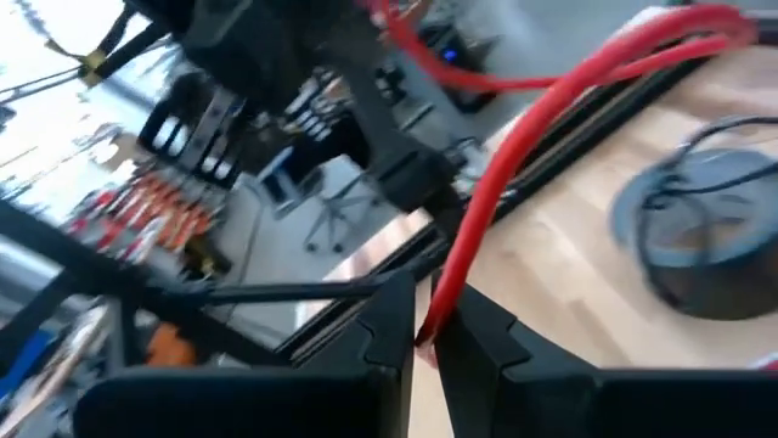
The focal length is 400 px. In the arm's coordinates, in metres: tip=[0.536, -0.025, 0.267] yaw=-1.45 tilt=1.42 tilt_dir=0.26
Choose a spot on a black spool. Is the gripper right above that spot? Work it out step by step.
Black spool: at (722, 287)
Going straight down, the gripper lands: below the image
Gap right in the image ~ 0.086 m
Gap up in the image ~ 0.107 m
Image right, in the arm's axes = (cos(yaw), sin(yaw)) = (cos(-1.45), sin(-1.45)) = (0.121, -0.993)
Image up, in the arm's axes = (-sin(yaw), cos(yaw)) = (0.993, 0.121)
Move = gap right * image right + gap up * image up = 0.086 * (0.121, -0.993) + 0.107 * (0.993, 0.121) = (0.117, -0.072) m
Goal = tip + move = (0.536, -0.025) + (0.117, -0.072) = (0.653, -0.097) m
Length of the move = sqrt(0.117**2 + (-0.072)**2) = 0.137 m
Lined up (within 0.02 m)? 0.137 >= 0.02, so no
